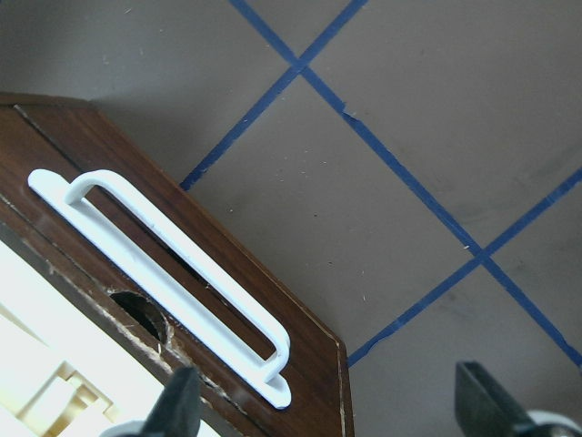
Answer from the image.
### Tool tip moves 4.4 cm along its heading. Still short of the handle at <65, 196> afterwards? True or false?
True.

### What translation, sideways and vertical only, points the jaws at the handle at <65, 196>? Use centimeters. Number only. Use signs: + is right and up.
-14.4, +6.3

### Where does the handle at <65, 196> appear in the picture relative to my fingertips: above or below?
Above.

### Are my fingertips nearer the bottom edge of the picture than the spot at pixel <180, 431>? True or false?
False.

